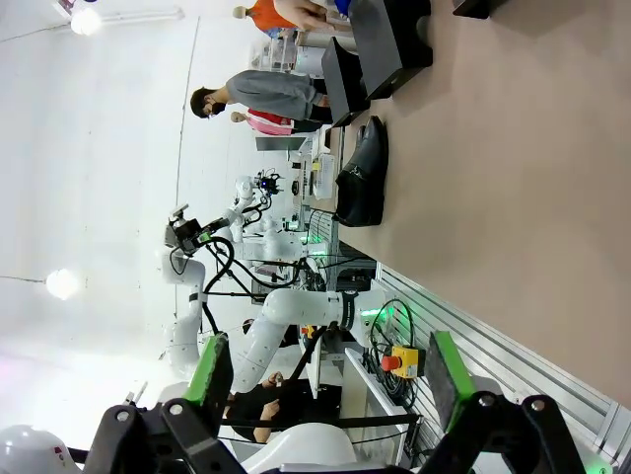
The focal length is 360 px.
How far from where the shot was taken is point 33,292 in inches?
167.27

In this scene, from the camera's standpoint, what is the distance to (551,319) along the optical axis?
29.7 cm

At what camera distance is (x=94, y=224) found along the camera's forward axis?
4.593 m

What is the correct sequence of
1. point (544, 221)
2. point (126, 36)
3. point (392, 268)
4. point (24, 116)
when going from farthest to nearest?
point (126, 36) > point (24, 116) > point (392, 268) > point (544, 221)

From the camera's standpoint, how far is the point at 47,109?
4.252m

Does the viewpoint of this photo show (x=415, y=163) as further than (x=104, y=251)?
No

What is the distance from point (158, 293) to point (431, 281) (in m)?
5.079

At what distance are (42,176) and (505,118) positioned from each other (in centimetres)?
599.4

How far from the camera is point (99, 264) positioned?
462.0 centimetres

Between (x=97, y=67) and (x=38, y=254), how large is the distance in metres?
3.096

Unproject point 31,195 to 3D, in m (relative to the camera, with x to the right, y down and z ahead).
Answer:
(-4.413, -0.761, 4.221)

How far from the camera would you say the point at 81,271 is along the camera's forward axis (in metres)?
4.531

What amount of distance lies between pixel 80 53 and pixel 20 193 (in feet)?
8.104

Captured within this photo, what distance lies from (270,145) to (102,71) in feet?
12.730

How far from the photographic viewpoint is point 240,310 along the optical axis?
4.848 meters

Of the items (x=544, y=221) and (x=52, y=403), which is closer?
(x=544, y=221)

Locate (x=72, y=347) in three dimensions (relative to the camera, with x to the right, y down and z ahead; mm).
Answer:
(-3560, 1497, 4199)

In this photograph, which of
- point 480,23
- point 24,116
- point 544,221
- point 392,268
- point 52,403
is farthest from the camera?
point 24,116

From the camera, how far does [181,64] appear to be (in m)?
4.984

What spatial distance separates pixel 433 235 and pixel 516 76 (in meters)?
0.298

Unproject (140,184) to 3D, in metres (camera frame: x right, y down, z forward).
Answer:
(-2.619, -0.894, 4.821)

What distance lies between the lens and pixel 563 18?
252 millimetres

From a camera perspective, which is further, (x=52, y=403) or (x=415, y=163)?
(x=52, y=403)
